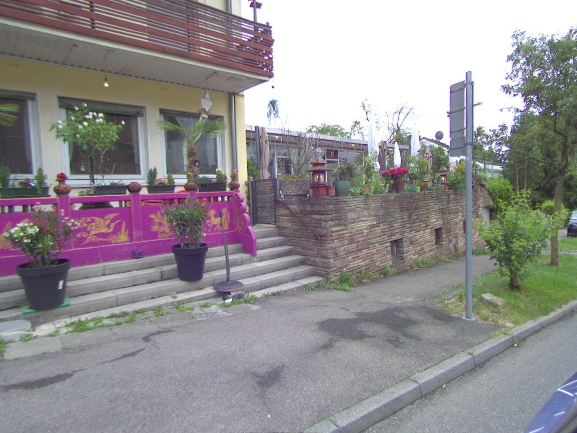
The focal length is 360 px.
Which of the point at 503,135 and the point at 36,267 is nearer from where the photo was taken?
the point at 36,267

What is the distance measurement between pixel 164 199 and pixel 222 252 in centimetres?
140

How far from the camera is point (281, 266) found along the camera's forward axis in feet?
22.4

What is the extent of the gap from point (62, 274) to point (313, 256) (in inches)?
168

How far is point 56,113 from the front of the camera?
21.0 feet

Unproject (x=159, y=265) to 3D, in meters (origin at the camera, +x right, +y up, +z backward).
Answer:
(-2.13, -0.77, -5.90)

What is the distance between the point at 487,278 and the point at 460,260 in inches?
120

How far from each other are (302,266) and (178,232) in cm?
252

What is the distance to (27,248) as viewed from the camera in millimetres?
4262

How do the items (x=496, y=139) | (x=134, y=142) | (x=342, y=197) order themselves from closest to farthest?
1. (x=342, y=197)
2. (x=134, y=142)
3. (x=496, y=139)

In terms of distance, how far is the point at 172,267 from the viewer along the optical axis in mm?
5725

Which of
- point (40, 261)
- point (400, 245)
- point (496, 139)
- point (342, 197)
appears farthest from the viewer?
point (496, 139)

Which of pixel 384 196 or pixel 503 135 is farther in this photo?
pixel 503 135

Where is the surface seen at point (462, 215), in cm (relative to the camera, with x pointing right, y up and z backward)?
(630, 4, -1305)

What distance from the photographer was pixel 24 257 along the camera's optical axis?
15.3ft

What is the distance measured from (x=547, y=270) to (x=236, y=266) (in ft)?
21.9

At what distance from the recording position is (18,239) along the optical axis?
4.16 metres

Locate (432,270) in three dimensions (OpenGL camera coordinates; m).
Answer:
(3.67, -1.32, -9.18)

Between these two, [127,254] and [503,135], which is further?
[503,135]

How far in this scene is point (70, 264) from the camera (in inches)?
175

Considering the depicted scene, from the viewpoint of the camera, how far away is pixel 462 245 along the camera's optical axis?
12904 millimetres

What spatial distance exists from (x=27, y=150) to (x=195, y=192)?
3062 millimetres

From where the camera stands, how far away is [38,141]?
6.36 m
